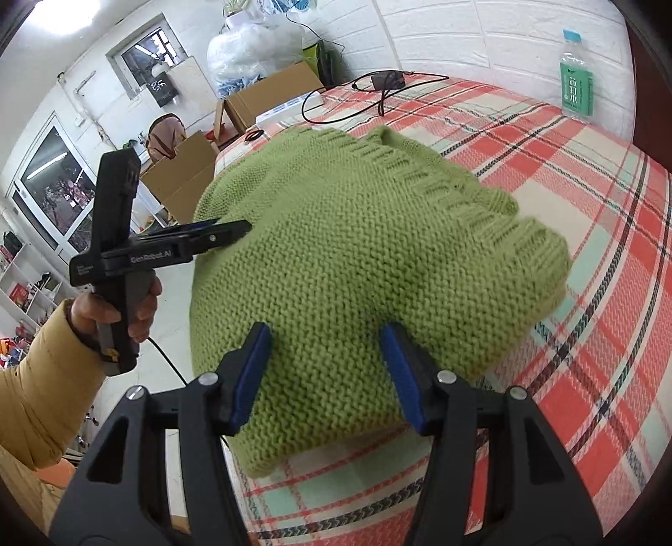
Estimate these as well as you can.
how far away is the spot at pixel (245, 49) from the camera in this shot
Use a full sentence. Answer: From where the picture was taken, the spot at pixel (245, 49) is about 0.657 metres away.
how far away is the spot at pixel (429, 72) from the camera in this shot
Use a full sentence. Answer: The range from the camera to the spot at pixel (429, 72) is 0.482 metres.
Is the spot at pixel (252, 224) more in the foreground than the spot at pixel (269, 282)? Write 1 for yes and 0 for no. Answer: 0
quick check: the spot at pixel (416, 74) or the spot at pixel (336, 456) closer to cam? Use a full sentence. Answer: Between the spot at pixel (416, 74) and the spot at pixel (336, 456), the one that comes first in depth is the spot at pixel (336, 456).
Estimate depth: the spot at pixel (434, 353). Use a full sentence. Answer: Seen from the camera, the spot at pixel (434, 353) lies at a depth of 0.096 metres.
